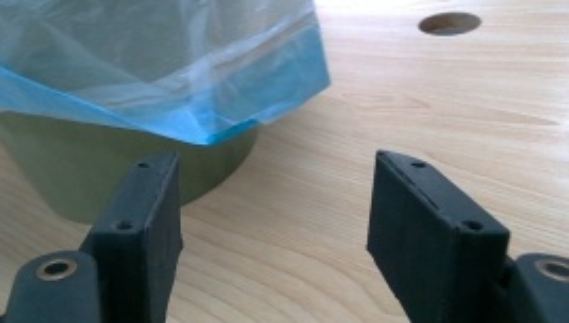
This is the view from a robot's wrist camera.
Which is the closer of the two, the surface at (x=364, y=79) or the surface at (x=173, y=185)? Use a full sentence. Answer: In the depth comparison of the surface at (x=364, y=79) and the surface at (x=173, y=185), the closer one is the surface at (x=173, y=185).
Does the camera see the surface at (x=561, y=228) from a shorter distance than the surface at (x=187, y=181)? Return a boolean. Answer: true
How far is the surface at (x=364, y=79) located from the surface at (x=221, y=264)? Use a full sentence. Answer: The actual distance between the surface at (x=364, y=79) and the surface at (x=221, y=264) is close to 19.5 centimeters.
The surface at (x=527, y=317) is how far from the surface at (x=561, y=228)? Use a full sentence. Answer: The distance from the surface at (x=561, y=228) to the surface at (x=527, y=317) is 18.1 centimeters.
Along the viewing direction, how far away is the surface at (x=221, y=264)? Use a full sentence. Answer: The depth of the surface at (x=221, y=264) is 23.3 centimeters.
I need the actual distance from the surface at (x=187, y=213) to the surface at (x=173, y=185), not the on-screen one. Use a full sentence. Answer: The estimated distance from the surface at (x=173, y=185) to the surface at (x=187, y=213) is 18.2 centimeters.
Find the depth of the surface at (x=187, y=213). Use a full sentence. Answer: The depth of the surface at (x=187, y=213) is 26.9 centimeters.
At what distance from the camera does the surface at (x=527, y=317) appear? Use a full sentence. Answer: Along the camera's viewing axis, the surface at (x=527, y=317) is 6.4 centimeters out.
